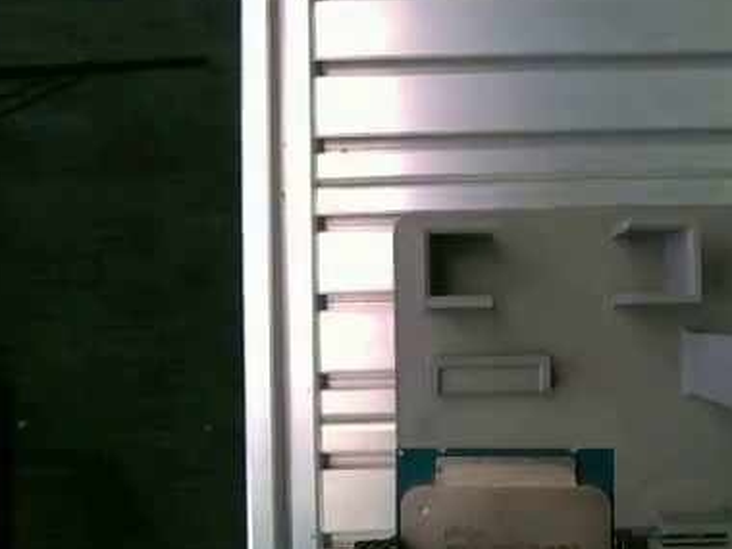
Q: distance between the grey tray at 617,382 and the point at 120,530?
1091 mm
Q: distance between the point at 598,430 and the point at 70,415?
1097 mm
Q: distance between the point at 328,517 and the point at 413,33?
249 mm
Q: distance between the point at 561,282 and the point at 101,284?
1055 mm
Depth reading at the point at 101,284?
1289 mm
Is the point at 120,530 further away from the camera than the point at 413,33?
Yes
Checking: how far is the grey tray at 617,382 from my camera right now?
365 mm
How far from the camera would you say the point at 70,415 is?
1283 mm
